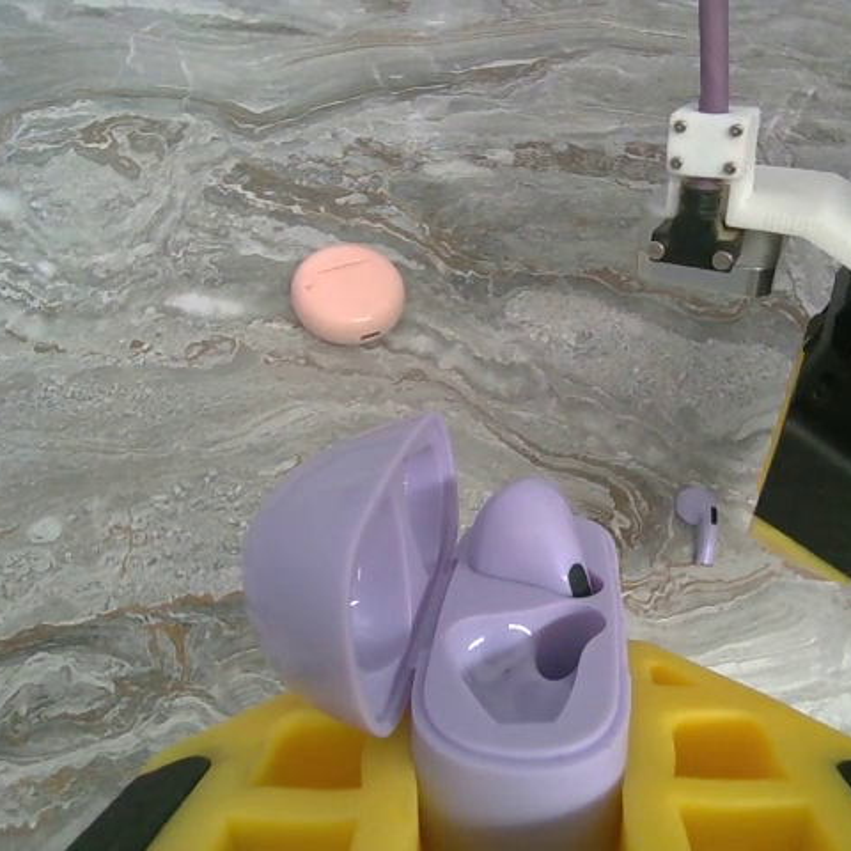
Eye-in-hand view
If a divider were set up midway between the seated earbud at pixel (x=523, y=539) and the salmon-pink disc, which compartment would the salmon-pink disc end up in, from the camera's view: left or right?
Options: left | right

left

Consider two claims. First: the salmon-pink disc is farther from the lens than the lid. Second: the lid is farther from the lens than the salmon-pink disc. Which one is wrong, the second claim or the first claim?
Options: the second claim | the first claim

the second claim

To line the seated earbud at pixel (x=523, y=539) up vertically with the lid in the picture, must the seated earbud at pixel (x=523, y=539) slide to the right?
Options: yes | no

no

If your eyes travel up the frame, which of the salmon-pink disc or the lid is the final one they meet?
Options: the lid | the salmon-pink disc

the salmon-pink disc

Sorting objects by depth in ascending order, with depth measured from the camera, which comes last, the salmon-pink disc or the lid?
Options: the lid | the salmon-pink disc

the salmon-pink disc

